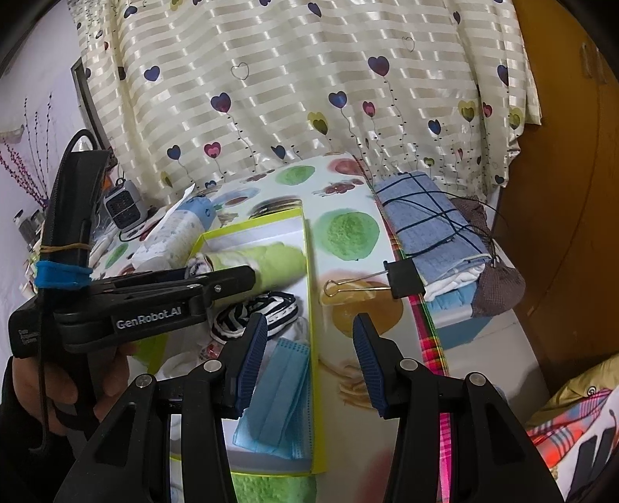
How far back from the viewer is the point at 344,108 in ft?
1.743

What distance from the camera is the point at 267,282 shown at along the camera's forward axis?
201mm

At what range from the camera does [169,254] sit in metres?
0.256

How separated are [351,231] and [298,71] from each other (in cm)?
49.4

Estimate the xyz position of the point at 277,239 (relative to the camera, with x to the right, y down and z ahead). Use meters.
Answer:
(-0.043, -0.017, 0.318)

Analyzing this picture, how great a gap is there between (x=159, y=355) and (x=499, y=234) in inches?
42.36

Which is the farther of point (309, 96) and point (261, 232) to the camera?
point (309, 96)

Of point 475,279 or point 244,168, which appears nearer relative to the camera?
point 475,279

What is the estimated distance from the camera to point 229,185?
549mm

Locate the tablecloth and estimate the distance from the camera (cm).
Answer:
[348, 232], 29.4 cm

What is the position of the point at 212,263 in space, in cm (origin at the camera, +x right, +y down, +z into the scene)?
(-7.7, 0.9, 17.8)

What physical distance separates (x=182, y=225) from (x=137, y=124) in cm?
56.2

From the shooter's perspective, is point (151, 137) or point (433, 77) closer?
point (433, 77)

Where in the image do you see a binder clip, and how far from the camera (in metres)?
(403,278), 0.220 metres

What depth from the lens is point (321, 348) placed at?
0.185 meters

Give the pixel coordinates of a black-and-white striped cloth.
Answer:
(250, 309)

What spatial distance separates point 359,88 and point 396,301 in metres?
0.586

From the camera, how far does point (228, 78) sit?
49.1 cm

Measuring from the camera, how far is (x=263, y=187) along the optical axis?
1.567 ft

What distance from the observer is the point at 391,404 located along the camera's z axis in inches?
2.40
